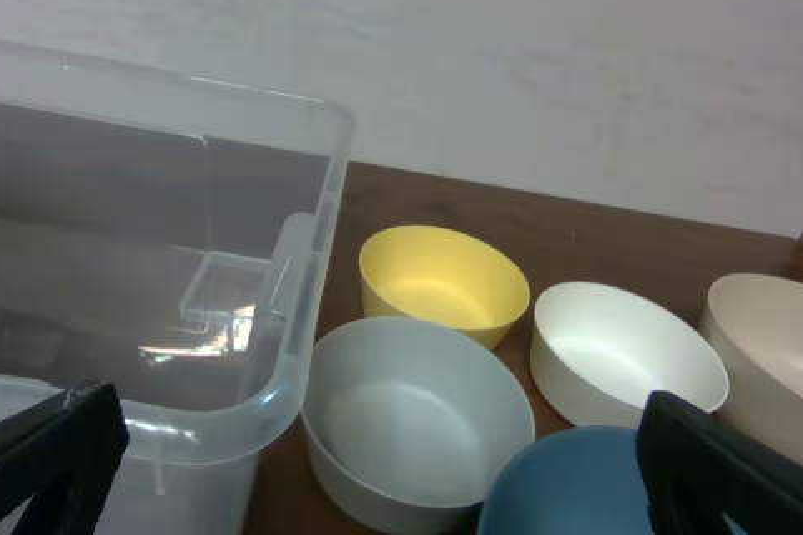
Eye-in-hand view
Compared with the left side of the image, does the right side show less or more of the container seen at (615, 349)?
More
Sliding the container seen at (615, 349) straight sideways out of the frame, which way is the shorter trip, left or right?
Right
